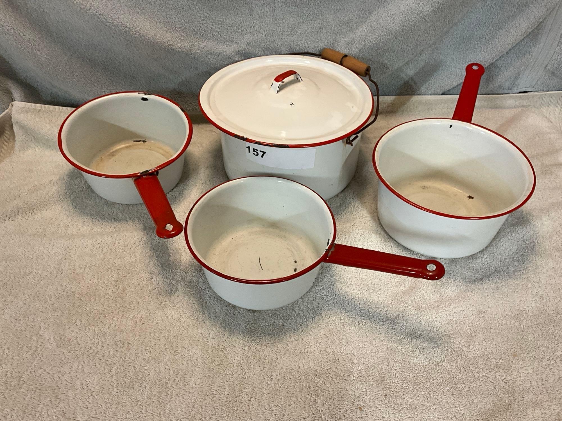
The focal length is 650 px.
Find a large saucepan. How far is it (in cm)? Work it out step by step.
Position in the image: (450, 179)
Opposite edges: (406, 246), (482, 66)
Apparent size = √((482 − 406)² + (246 − 66)²) = 195 px
Real size ≈ 26.3 cm
Depth = focal length × real size ÷ apparent size = 650 × 26.3 ÷ 195 = 87.7 cm
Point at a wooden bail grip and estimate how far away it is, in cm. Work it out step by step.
Position in the image: (346, 61)
Opposite edges: (322, 50), (369, 70)
Apparent size = √((369 − 322)² + (70 − 50)²) = 51 px
Real size ≈ 7.2 cm
Depth = focal length × real size ÷ apparent size = 650 × 7.2 ÷ 51 = 91.8 cm
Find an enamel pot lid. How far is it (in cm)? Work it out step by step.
Position in the image: (286, 100)
Opposite edges: (199, 98), (372, 103)
Apparent size = √((372 − 199)² + (103 − 98)²) = 173 px
Real size ≈ 22.5 cm
Depth = focal length × real size ÷ apparent size = 650 × 22.5 ÷ 173 = 84.5 cm
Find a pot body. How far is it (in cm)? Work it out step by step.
Position in the image: (294, 162)
Opposite edges: (223, 156), (354, 168)
Apparent size = √((354 − 223)² + (168 − 156)²) = 132 px
Real size ≈ 17.1 cm
Depth = focal length × real size ÷ apparent size = 650 × 17.1 ÷ 132 = 84.2 cm
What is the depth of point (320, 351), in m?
0.755
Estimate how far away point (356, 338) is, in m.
0.765
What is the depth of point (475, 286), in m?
0.813
